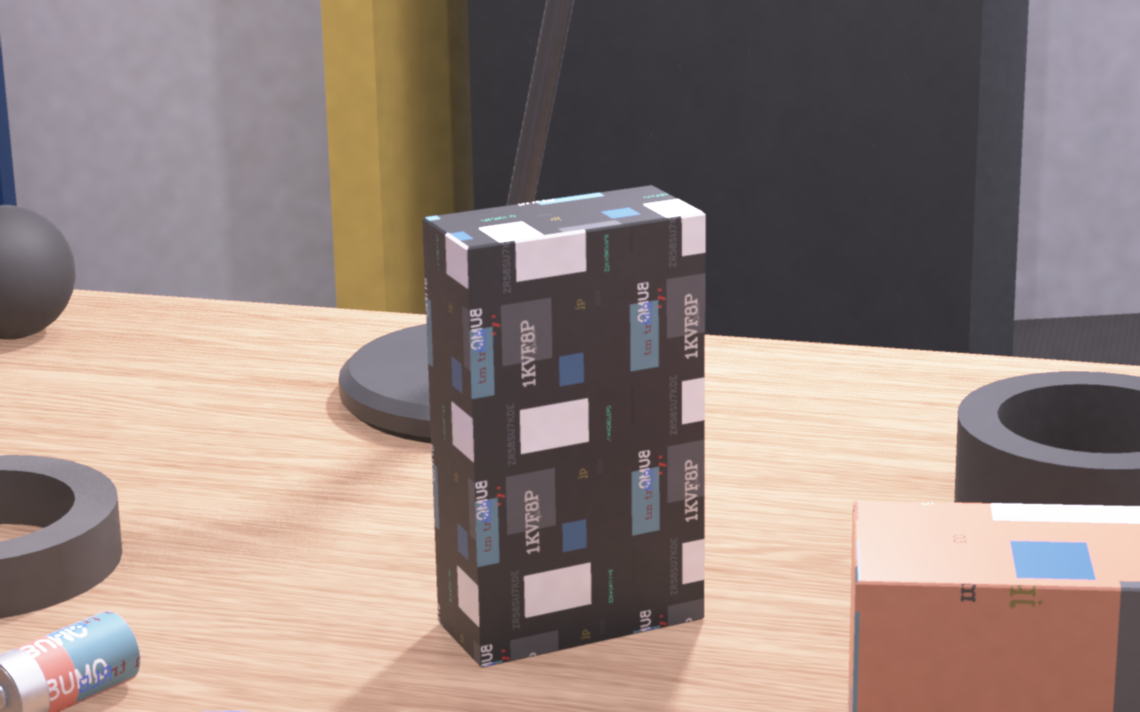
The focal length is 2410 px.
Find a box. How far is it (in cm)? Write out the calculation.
Position in the image: (566, 420)
Endpoints: (562, 198), (580, 645)
Span in pixels = √((580 - 562)² + (645 - 198)²) = 447 px
Physical span ≈ 16.1 cm
Distance from the camera = focal length · physical span / span in pixels = 2410 · 16.1 / 447 = 86.8 cm
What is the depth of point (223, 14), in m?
3.34
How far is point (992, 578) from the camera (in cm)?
74.4
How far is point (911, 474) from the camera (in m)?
1.02
